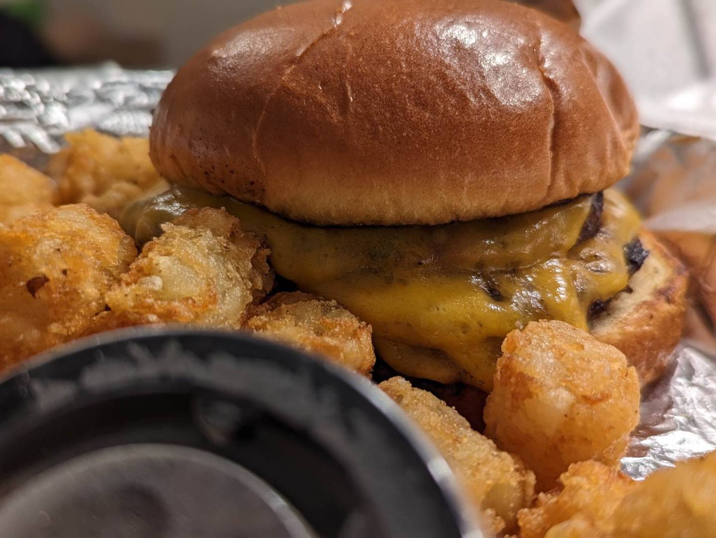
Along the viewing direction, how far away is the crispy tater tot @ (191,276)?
18.0 centimetres
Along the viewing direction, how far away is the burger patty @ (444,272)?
19.4 centimetres
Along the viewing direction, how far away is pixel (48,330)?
17.7 centimetres
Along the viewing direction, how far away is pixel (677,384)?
22.2 centimetres
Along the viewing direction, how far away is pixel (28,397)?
13.7 centimetres
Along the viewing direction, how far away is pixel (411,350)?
19.7 centimetres
